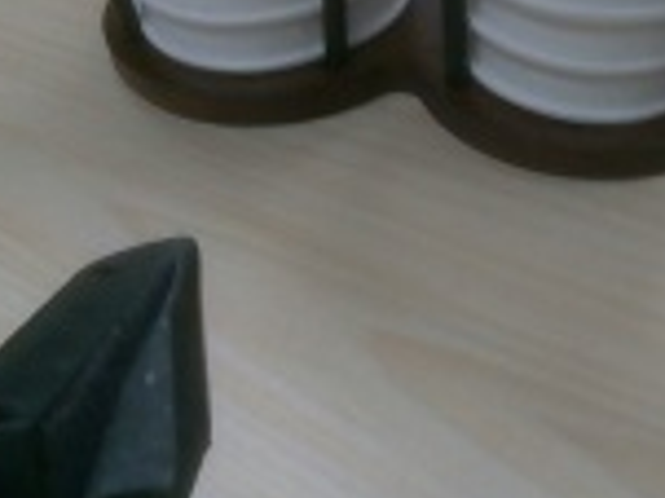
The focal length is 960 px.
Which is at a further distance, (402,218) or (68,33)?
(68,33)

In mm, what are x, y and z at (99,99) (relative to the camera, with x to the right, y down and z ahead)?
(-72, -47, 308)

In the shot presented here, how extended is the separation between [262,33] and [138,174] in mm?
54

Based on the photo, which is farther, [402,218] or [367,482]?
[402,218]

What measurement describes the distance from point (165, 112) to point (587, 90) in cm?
13.0

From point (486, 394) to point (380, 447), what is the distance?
0.03m

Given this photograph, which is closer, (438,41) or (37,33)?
(438,41)

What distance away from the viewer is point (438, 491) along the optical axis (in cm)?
20.1

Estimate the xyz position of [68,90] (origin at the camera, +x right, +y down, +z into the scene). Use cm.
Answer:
(-8.2, -5.0, 31.4)

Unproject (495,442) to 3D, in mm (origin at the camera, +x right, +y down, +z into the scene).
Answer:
(36, 42, 207)

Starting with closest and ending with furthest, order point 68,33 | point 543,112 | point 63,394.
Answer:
point 63,394
point 543,112
point 68,33

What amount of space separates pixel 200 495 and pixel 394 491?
0.04 meters

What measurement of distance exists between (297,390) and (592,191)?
0.10 m

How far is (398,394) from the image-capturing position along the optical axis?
0.22 meters

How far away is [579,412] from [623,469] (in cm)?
1.7

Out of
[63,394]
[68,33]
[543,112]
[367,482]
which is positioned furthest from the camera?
[68,33]

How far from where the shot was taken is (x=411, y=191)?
0.26 m

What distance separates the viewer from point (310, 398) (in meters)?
0.22

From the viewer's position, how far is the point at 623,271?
0.775ft

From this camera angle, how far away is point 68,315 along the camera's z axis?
3.33 inches

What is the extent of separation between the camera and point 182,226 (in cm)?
26.5

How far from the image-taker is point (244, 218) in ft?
0.87

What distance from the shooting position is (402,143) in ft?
0.91
